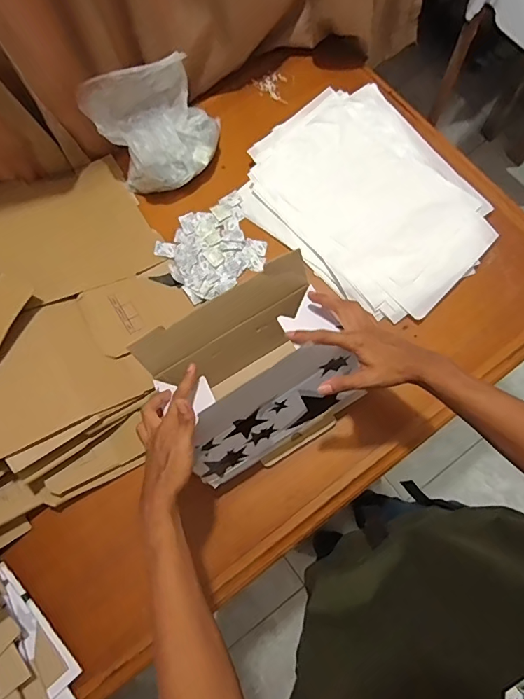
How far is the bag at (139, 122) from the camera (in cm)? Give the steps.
Opposite edges: (122, 69), (181, 187)
True size ≈ 23.4 cm
Apparent size = √((181 - 122)² + (187 - 69)²) = 132 px
Focal length ≈ 440 px
Distance = focal length × true size / apparent size = 440 × 23.4 / 132 = 78.0 cm
